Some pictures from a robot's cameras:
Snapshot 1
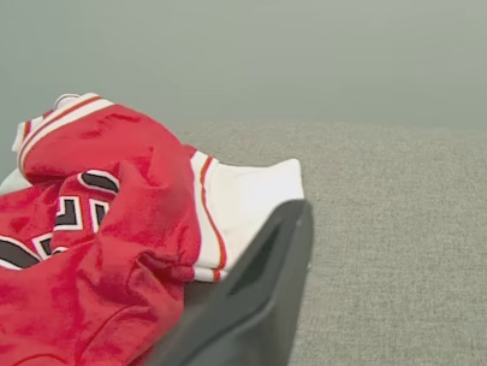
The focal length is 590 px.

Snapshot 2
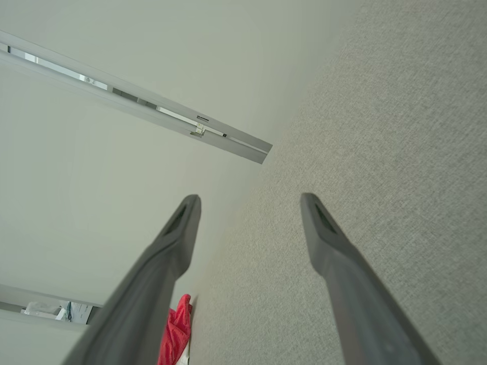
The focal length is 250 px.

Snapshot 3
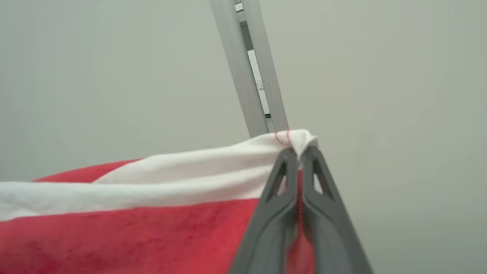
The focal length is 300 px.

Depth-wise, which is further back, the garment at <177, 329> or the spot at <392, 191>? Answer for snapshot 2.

the garment at <177, 329>

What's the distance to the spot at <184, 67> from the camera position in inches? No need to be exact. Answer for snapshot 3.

24 inches

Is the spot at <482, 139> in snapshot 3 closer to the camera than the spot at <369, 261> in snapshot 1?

nope

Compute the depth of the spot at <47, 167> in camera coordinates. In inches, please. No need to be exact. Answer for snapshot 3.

33 inches

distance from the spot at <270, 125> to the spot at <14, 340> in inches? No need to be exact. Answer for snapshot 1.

11 inches

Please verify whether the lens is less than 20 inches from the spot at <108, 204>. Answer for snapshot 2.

nope

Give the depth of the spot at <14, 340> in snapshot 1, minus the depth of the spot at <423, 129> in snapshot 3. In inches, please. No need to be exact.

-9 inches

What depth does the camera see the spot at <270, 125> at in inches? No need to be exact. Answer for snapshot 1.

19 inches

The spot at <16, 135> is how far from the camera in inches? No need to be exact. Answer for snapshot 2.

28 inches

